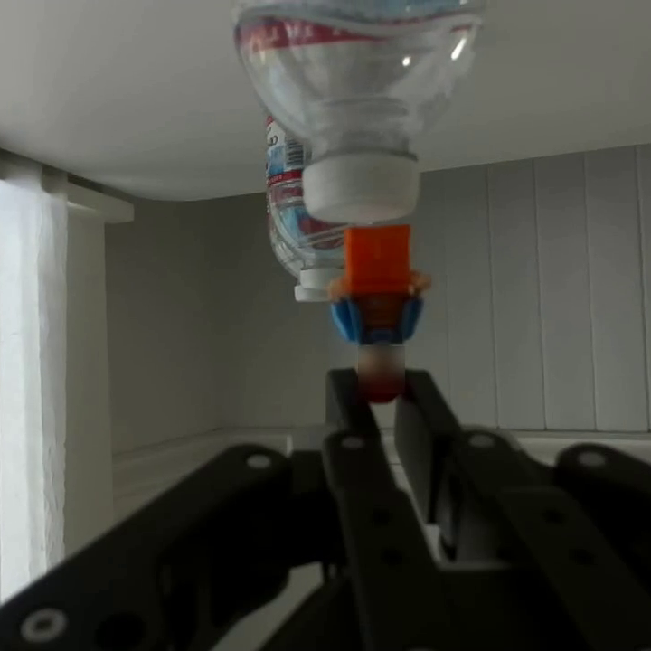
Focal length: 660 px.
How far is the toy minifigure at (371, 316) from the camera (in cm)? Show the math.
Physical span ≈ 3.6 cm
Edges: (357, 373), (395, 225)
Apparent span = √((395 − 357)² + (373 − 225)²) = 153 px
Depth = focal length × physical span / apparent span = 660 × 3.6 / 153 = 15.5 cm
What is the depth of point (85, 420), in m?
0.902
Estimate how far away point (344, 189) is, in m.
0.154
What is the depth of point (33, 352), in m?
0.813
